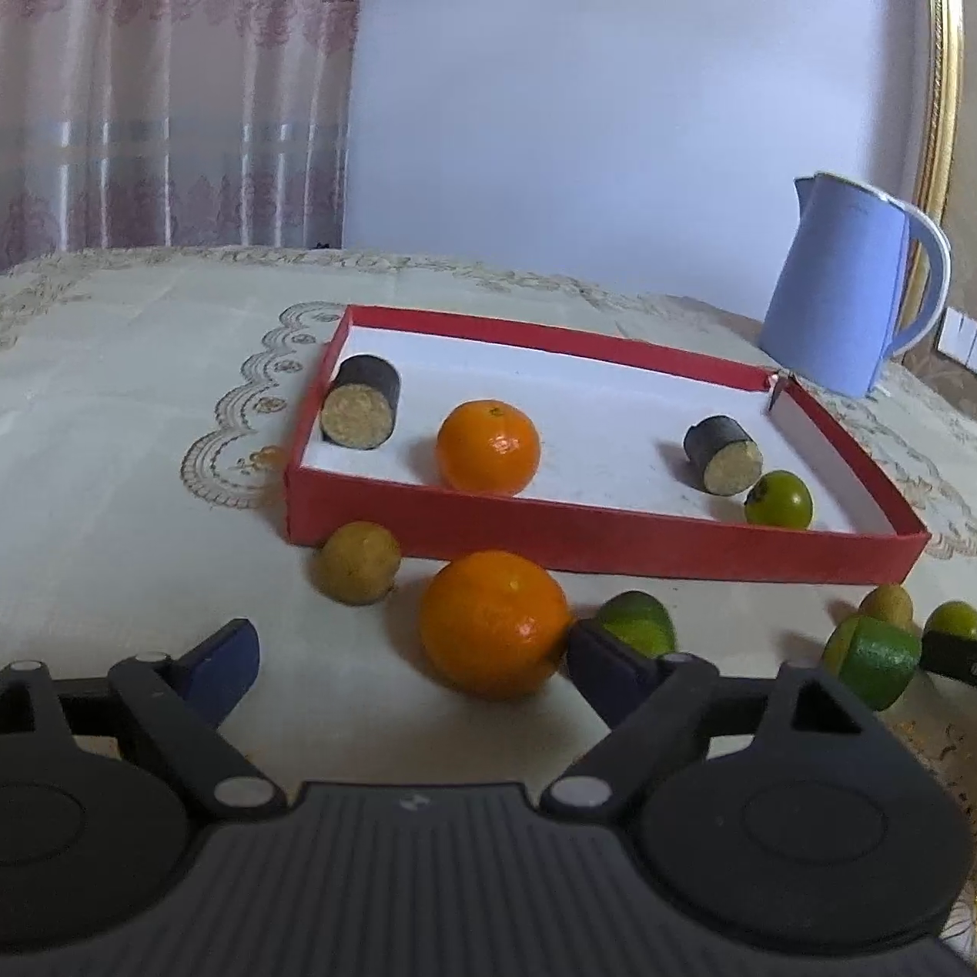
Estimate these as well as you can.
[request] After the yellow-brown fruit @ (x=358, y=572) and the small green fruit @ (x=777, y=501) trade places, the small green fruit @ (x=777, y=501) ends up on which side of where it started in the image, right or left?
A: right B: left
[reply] B
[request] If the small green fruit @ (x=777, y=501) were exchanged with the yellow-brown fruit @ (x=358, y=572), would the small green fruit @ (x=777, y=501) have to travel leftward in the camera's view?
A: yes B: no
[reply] A
